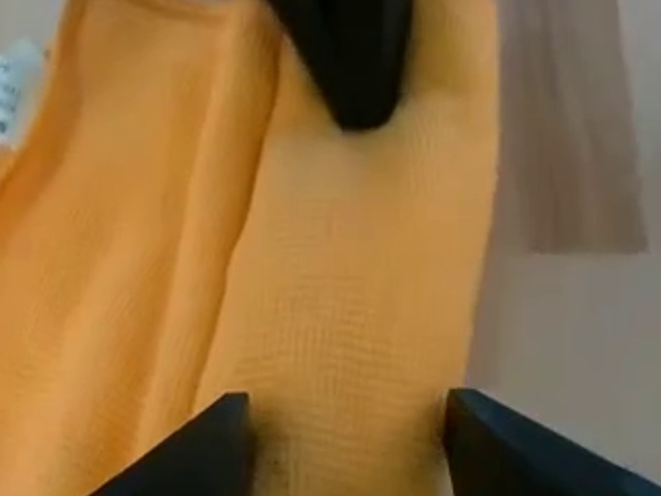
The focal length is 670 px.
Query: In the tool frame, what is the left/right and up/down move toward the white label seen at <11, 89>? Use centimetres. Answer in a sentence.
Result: Go 8.9 cm left and 4.9 cm up.
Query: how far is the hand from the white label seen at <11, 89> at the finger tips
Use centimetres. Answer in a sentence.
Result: The gap is 14.7 cm.
